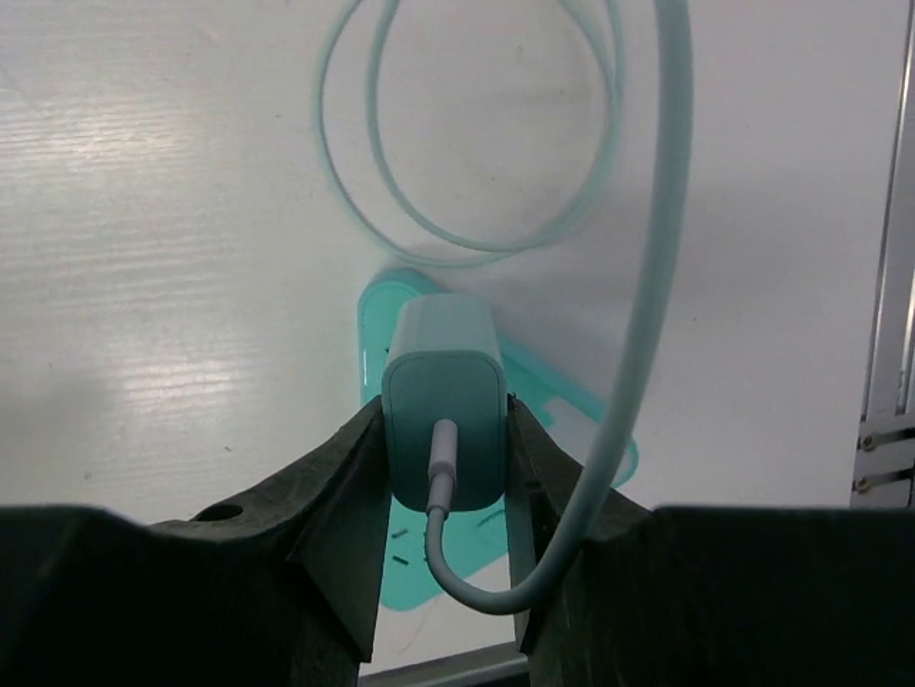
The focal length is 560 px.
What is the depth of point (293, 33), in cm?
21.4
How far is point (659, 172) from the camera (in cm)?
25.8
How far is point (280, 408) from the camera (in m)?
0.249
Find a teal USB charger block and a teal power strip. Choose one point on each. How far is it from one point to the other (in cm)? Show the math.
Teal USB charger block: at (443, 371), depth ≈ 12.3 cm
Teal power strip: at (569, 414), depth ≈ 27.8 cm
Offset in the image plane ≈ 6.3 cm
Depth offset = 27.8 - 12.3 = 15.5 cm
Straight-line distance = sqrt(offset in the image plane^2 + depth offset^2) = sqrt(6.3^2 + 15.5^2) = 16.7 cm
